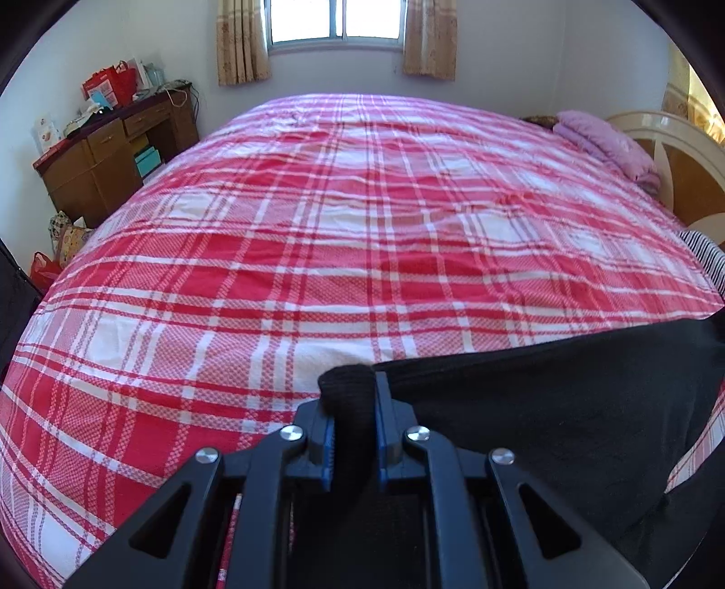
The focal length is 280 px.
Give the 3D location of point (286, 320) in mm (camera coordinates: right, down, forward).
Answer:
(-42, 7, 170)

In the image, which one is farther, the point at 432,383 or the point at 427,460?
the point at 432,383

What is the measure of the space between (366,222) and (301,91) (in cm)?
196.9

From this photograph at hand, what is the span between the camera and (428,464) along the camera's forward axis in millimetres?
65

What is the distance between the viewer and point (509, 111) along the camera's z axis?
4.792ft

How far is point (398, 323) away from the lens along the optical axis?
17.3cm

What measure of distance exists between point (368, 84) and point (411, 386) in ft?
6.845

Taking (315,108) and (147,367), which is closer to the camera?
(147,367)

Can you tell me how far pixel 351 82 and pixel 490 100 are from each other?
3.370 feet

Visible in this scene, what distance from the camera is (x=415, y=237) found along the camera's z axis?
0.239 meters

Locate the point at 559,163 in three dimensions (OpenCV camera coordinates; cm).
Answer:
(53.5, -37.9, 49.9)

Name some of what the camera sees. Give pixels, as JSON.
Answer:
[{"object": "black pants", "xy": [543, 407]}]

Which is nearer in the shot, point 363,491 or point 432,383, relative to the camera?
point 363,491

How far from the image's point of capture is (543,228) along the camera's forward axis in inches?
10.53

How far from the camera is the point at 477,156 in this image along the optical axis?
16.27 inches

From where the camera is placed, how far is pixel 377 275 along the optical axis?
0.668 feet

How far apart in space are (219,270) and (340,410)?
6.00 inches

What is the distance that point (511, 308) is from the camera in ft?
0.608
